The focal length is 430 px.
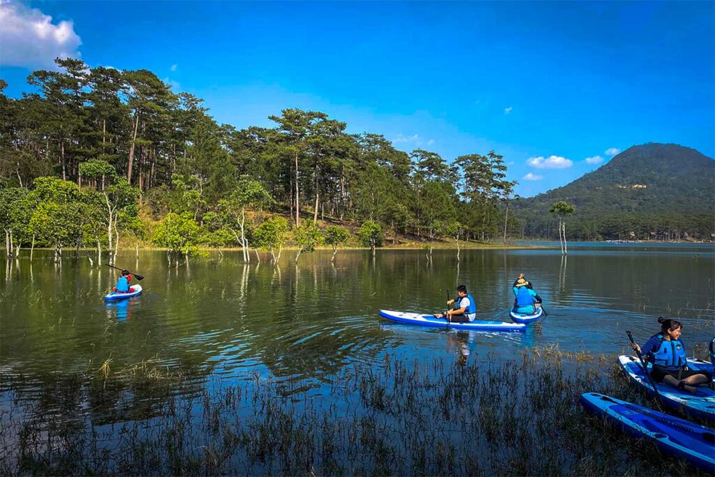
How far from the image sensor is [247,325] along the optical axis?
1827cm

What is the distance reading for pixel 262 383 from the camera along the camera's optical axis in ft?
36.6

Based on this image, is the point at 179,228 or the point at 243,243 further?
the point at 243,243

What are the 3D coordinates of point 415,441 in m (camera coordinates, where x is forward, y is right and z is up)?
(7.84, 1.06, -3.72)

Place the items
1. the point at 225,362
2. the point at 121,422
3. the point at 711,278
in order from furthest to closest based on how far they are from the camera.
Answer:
the point at 711,278
the point at 225,362
the point at 121,422

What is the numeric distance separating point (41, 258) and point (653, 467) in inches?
2173

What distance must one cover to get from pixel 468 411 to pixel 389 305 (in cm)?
1425

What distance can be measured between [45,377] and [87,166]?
3509cm

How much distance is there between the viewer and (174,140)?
78.0 m

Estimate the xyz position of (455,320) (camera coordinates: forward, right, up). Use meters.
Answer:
(18.08, 4.16, -3.46)

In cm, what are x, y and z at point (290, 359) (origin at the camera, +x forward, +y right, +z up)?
(1348, -213, -381)

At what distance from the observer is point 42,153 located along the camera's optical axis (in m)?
66.2

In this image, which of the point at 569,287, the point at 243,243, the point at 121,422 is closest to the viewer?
the point at 121,422

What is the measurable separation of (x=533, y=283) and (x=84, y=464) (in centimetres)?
3410

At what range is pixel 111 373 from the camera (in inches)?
453

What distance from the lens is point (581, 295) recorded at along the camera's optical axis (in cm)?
2812

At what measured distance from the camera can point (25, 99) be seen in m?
67.8

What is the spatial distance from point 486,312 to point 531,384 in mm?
11636

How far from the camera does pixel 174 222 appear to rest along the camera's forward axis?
44.0 meters

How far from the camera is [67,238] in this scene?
4066 centimetres

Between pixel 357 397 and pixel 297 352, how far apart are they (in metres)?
4.49

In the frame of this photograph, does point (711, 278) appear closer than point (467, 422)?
No
